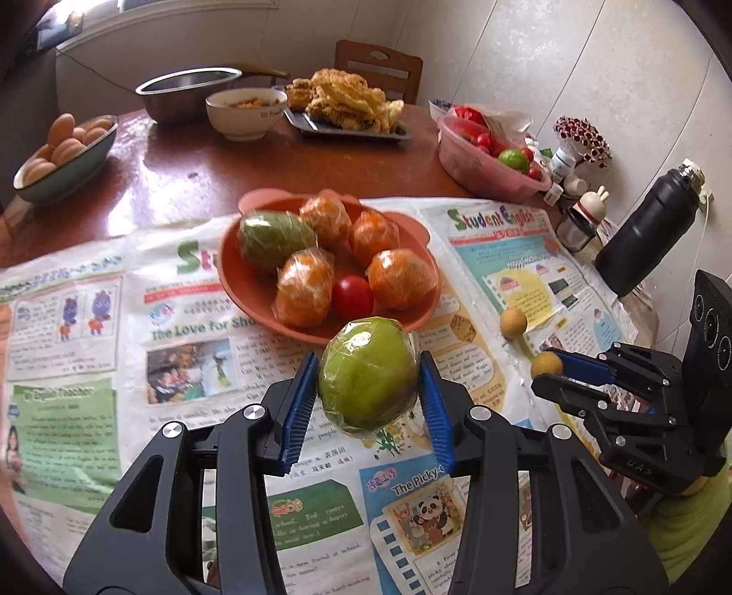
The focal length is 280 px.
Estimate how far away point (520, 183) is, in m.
0.322
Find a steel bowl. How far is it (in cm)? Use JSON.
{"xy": [174, 98], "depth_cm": 26.0}
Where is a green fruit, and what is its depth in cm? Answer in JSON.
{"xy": [367, 379], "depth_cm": 9.9}
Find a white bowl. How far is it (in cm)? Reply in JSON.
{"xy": [242, 125], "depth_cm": 28.2}
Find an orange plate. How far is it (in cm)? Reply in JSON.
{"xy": [250, 290], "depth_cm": 17.0}
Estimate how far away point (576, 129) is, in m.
0.489
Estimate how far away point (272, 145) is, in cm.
32.1
